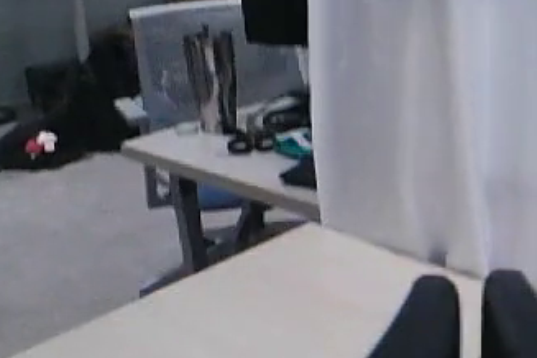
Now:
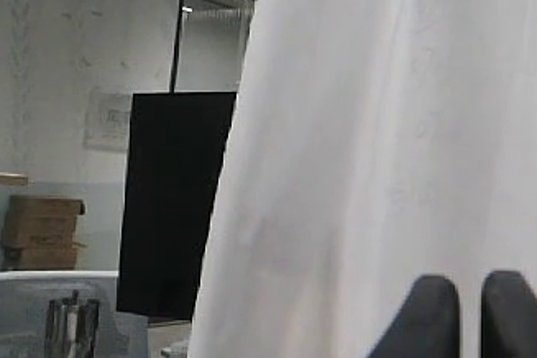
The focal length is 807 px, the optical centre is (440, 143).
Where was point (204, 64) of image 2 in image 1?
out of view
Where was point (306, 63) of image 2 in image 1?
out of view
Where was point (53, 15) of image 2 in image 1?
out of view
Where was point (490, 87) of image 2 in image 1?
out of view
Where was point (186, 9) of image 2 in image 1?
out of view
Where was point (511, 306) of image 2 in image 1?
on the gripper
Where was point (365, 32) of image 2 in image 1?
out of view
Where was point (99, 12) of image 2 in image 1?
out of view
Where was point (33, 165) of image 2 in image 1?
out of view
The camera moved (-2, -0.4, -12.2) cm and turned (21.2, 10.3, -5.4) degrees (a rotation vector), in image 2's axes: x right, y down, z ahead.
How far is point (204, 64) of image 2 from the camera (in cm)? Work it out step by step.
Same point in image 1: out of view, so can't triangulate
Depth by eye ≈ 579.0 cm
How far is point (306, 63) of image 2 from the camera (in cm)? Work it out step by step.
Same point in image 1: out of view, so can't triangulate
Depth by eye ≈ 92.4 cm
